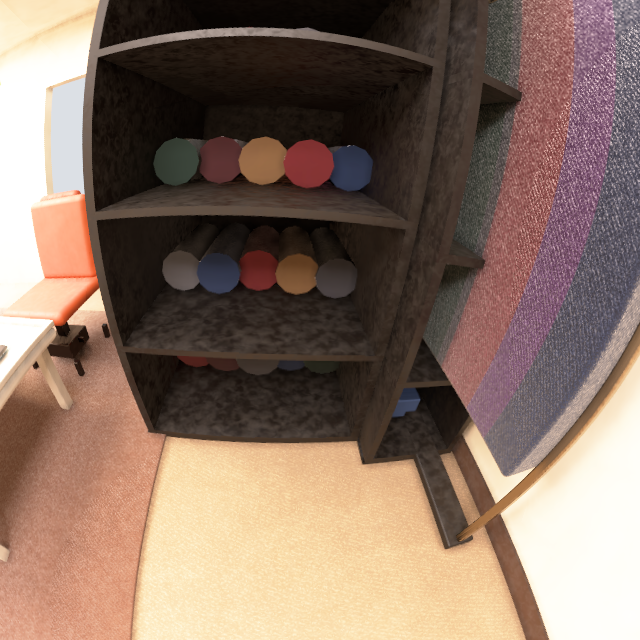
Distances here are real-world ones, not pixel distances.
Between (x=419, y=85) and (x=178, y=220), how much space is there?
147.1 centimetres

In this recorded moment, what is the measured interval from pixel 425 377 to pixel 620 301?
79.0cm

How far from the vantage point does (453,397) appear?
1.409m

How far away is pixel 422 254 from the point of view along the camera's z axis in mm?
892

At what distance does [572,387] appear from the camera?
48.2cm

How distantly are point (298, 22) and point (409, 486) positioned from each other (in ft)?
8.663

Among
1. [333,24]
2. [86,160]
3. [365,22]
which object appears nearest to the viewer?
[86,160]

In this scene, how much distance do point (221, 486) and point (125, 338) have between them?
2.536 feet

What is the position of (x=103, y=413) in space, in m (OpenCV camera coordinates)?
(-1.229, 0.531, 1.324)

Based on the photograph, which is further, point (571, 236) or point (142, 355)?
point (142, 355)

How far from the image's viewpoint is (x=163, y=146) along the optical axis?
1.018 meters

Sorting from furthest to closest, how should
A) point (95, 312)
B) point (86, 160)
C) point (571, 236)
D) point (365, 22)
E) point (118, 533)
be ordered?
1. point (95, 312)
2. point (365, 22)
3. point (118, 533)
4. point (86, 160)
5. point (571, 236)

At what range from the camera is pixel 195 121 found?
154.1 centimetres

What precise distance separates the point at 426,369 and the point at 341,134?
1768mm

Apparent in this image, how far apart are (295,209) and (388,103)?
0.692 meters

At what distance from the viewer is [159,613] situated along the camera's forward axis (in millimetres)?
595

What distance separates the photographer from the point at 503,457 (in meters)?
0.672

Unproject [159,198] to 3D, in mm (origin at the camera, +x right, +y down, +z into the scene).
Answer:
(-576, -436, 903)

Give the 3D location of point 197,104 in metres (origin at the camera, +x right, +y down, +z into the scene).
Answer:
(-0.808, -1.421, 1.490)

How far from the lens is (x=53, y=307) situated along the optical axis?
1.268 metres

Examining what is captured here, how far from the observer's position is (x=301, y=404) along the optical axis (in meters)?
1.606

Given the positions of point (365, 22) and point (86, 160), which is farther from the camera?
point (365, 22)

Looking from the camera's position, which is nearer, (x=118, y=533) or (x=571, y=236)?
(x=571, y=236)
